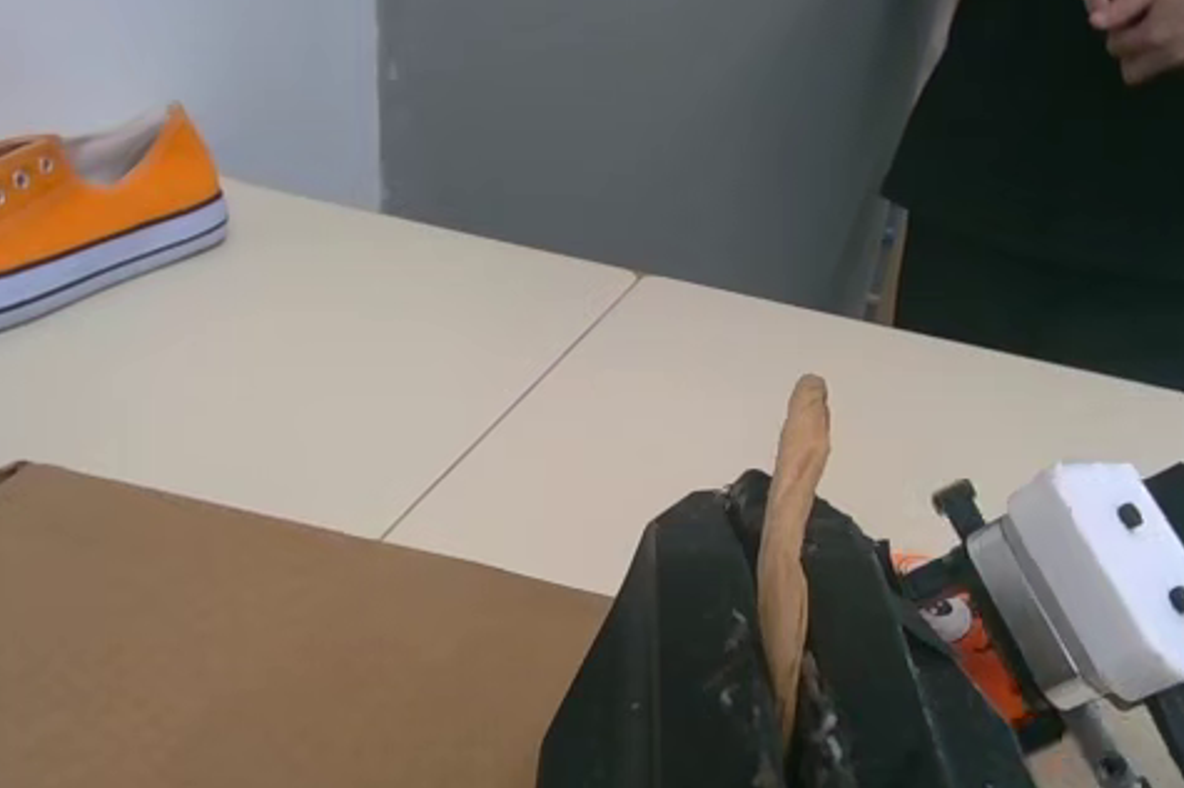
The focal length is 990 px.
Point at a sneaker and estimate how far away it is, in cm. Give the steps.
Position in the image: (18, 228)
Endpoints: (1, 142), (56, 308)
Apparent size = sqrt((56 - 1)^2 + (308 - 142)^2) = 175 px
Actual size: about 8.9 cm
Depth = focal length * actual size / apparent size = 990 * 8.9 / 175 = 50.3 cm
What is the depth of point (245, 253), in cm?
60.5
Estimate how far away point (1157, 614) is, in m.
0.199
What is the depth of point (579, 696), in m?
0.068
